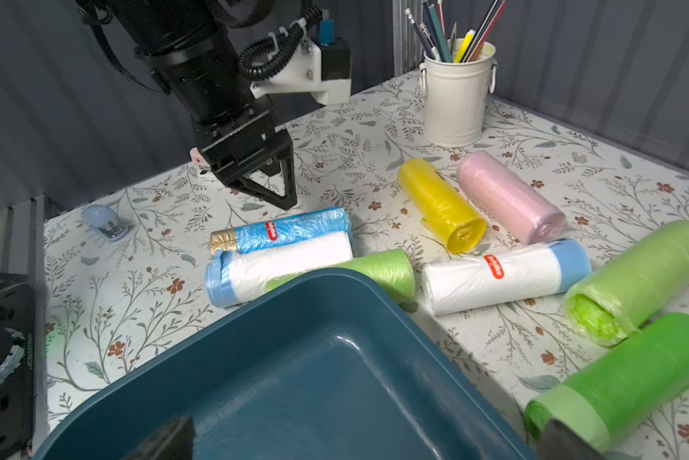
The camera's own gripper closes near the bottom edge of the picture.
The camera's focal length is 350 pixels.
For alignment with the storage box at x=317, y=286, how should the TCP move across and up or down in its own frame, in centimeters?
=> 4.4 centimetres left / 6.8 centimetres down
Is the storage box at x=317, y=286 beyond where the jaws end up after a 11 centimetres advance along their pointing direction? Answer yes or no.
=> yes
